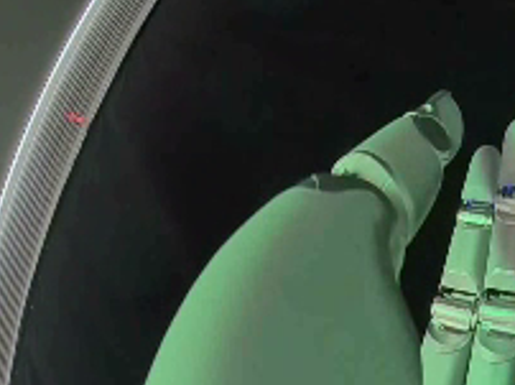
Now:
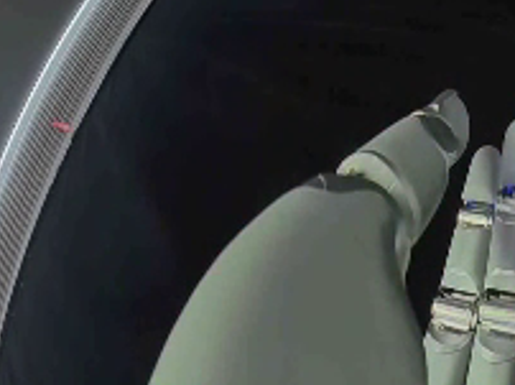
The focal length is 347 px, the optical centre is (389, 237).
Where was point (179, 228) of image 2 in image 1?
[196, 214]
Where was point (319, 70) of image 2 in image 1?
[335, 51]
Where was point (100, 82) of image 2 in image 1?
[113, 73]
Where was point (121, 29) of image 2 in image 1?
[132, 19]
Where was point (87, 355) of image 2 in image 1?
[106, 345]
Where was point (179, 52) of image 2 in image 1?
[192, 39]
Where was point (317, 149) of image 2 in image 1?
[335, 130]
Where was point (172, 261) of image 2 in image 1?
[189, 247]
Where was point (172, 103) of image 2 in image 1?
[186, 90]
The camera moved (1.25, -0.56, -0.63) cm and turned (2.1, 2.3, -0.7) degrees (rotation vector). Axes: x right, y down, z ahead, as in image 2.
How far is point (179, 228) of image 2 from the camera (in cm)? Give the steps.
In image 1: (196, 214)
Lens distortion: too large to triangulate
Depth ≈ 78.8 cm
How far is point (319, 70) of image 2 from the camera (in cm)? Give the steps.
In image 1: (335, 51)
Lens distortion: too large to triangulate
Depth ≈ 82.8 cm
